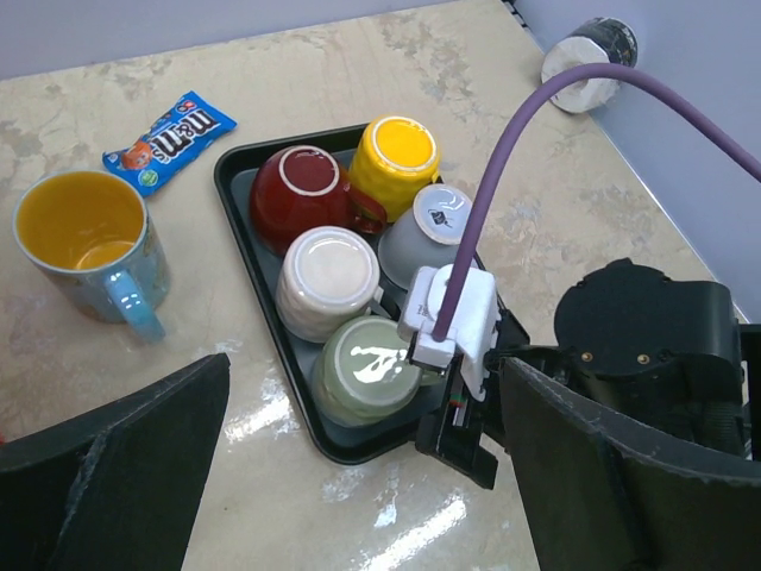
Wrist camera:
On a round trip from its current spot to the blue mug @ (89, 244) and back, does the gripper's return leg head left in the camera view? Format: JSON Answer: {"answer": "no"}
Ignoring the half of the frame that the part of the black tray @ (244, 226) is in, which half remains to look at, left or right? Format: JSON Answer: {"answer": "right"}
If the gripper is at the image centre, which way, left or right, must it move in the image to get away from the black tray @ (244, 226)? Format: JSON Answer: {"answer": "right"}
